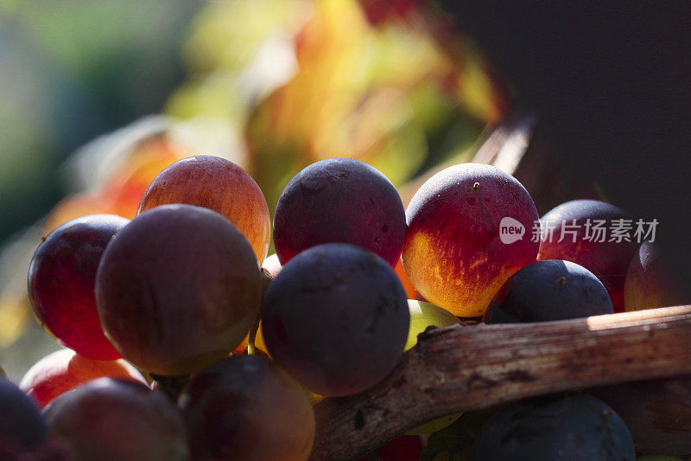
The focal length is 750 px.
How far should the jaws open to grab the ripe grape seen at 177,290 (cm)? Digits only. 1.8
